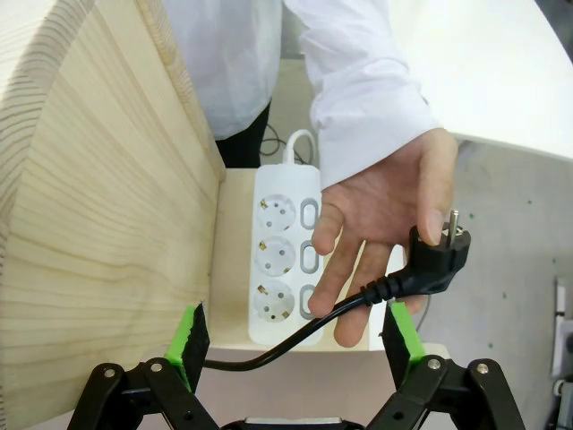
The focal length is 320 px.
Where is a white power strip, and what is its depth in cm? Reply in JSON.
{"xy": [285, 262], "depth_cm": 29.9}
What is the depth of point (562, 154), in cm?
45.3
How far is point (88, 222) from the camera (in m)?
0.113
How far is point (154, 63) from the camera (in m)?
0.156
